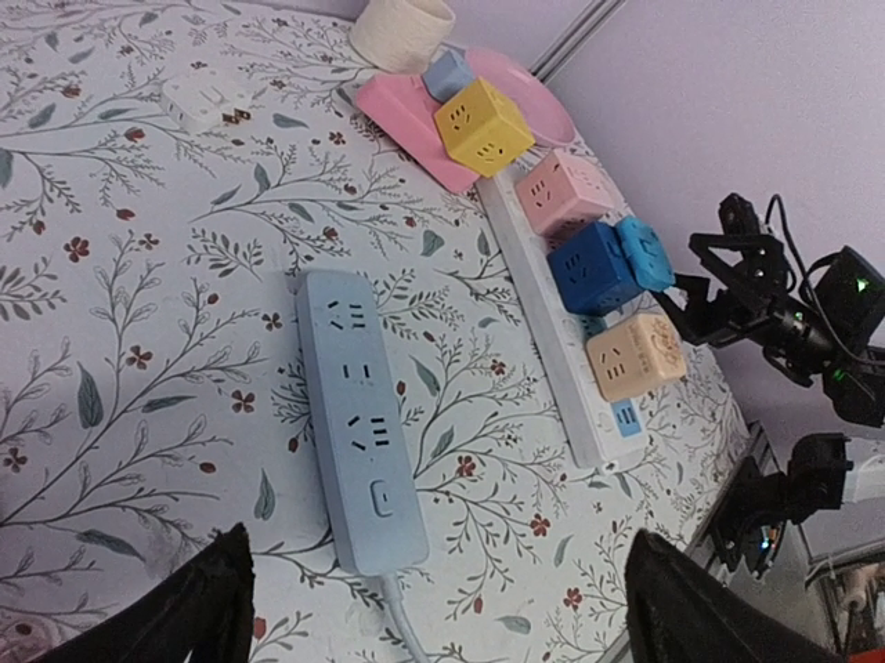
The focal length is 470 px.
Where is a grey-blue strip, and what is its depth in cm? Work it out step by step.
Pixel: (351, 416)
Endpoints: (320, 475), (411, 457)
Size in the image = √((411 − 320)² + (475 − 457)²) = 93 px
Actual size ≈ 5.0 cm
Depth = focal length × actual size / size in the image = 470 × 5.0 / 93 = 25.3 cm
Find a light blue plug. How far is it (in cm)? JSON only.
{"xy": [646, 249], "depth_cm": 37.1}
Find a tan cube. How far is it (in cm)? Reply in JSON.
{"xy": [636, 357], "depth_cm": 33.8}
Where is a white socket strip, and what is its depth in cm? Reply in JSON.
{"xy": [542, 311], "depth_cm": 38.6}
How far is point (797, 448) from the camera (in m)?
0.422
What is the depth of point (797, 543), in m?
0.553
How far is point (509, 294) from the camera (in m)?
0.407
